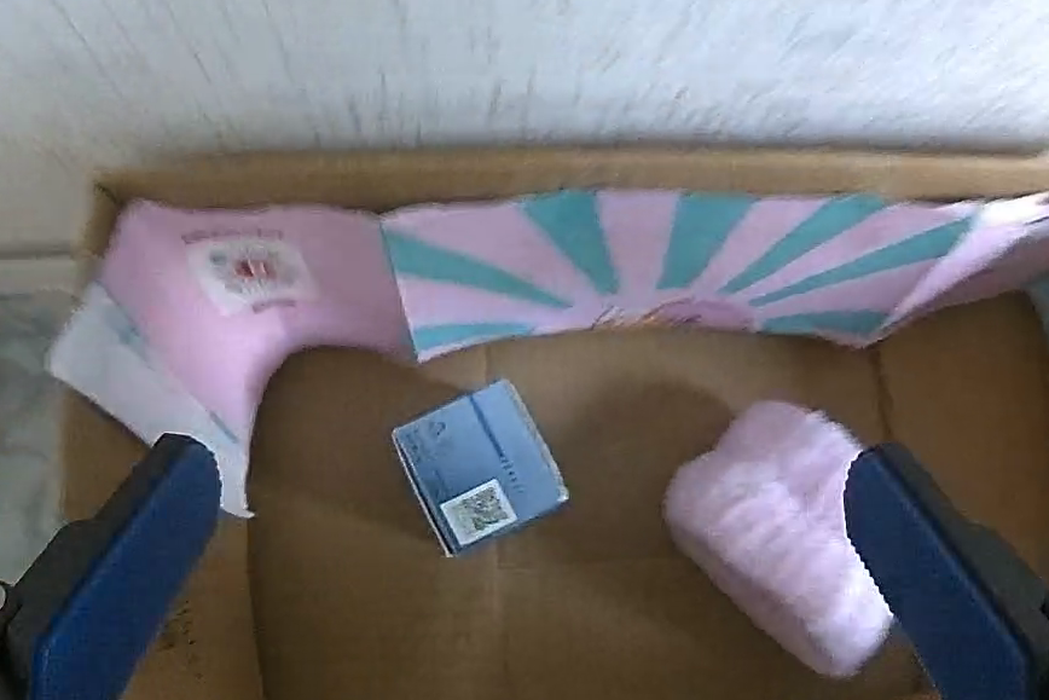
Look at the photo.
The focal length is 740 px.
> Is a small blue box in the frame? Format: JSON
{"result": true}
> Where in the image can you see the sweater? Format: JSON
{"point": null}
